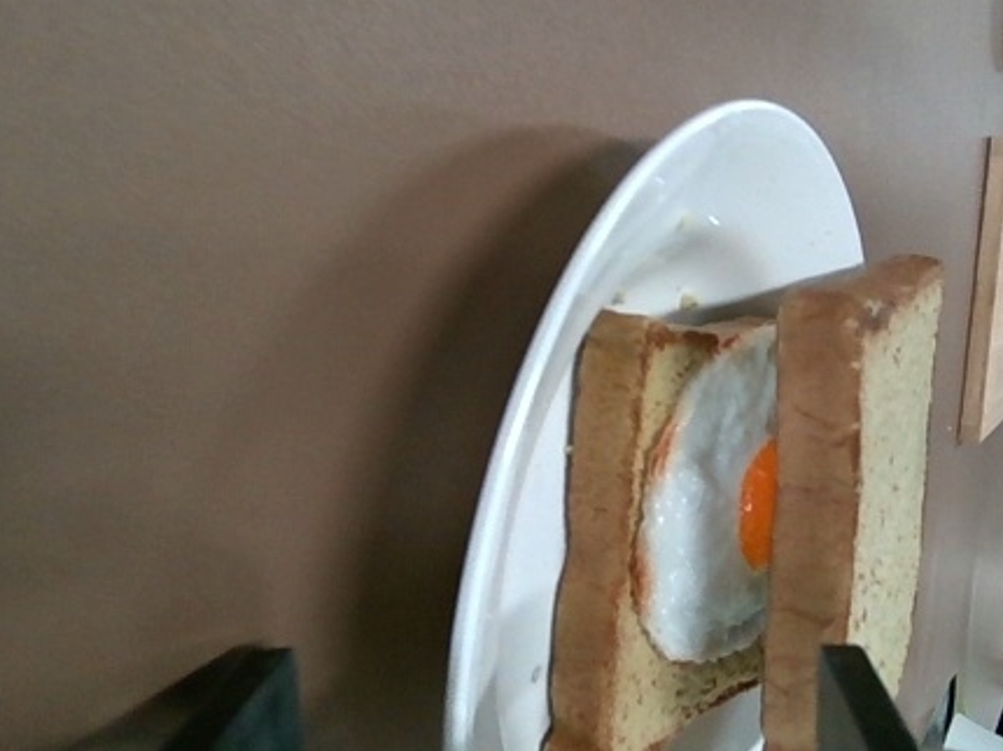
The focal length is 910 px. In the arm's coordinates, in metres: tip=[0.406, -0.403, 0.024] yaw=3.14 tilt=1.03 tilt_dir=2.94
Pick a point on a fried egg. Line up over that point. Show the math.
Fried egg: pixel (710, 490)
Where the gripper would land: (433, 619)
Offset right in the picture ≈ 0.067 m
Offset up in the picture ≈ 0.008 m
Picture right, in the arm's axes = (cos(yaw), sin(yaw)) = (cos(3.14), sin(3.14)) = (-1.000, 0.002)
Picture up, in the arm's axes = (-sin(yaw), cos(yaw)) = (-0.002, -1.000)
Move = offset right × picture right + offset up × picture up = 0.067 × (-1.000, 0.002) + 0.008 × (-0.002, -1.000) = (-0.067, -0.008) m
New position = tip + move = (0.406, -0.403) + (-0.067, -0.008) = (0.339, -0.411) m
Distance to move = √((-0.067)² + (-0.008)²) = 0.067 m
Already lined up (within 0.02 m)? 0.067 ≥ 0.02, so no
